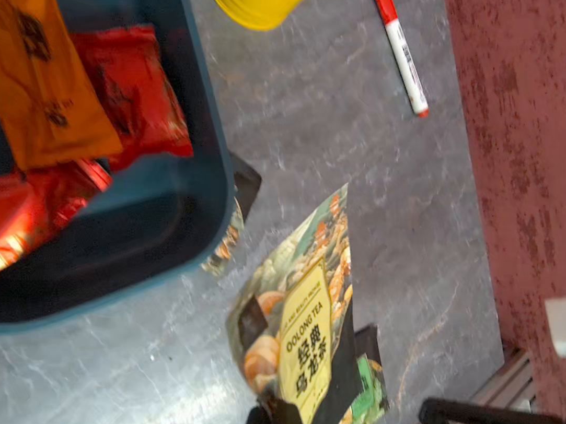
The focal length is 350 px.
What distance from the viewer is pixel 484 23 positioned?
52.4 cm

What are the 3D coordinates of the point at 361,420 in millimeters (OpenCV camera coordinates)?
(80, 200, 357)

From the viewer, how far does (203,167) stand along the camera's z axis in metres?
0.24

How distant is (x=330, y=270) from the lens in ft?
0.38

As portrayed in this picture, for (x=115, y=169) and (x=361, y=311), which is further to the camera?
(x=361, y=311)

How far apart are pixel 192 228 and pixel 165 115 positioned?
7.4 centimetres

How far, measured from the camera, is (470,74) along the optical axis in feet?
1.81

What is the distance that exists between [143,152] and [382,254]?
277 millimetres

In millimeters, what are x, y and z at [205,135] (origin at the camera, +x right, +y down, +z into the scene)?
(-51, -46, 230)

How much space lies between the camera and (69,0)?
23.7 centimetres

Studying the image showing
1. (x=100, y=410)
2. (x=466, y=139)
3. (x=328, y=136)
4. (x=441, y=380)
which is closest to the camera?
(x=100, y=410)

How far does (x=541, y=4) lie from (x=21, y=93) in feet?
1.90

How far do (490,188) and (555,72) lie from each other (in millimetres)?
165

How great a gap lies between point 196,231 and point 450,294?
366 mm

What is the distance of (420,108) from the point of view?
1.408ft

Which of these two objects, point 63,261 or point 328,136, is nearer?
point 63,261

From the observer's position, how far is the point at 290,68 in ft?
1.12

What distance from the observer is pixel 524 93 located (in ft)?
1.64

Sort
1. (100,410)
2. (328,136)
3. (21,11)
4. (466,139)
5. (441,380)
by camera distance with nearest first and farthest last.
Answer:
(21,11) < (100,410) < (328,136) < (441,380) < (466,139)

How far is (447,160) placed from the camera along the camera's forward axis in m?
0.47

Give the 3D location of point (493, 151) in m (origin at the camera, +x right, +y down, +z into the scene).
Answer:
(0.317, -0.085, 0.545)

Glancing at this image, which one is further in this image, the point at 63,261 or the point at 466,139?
the point at 466,139
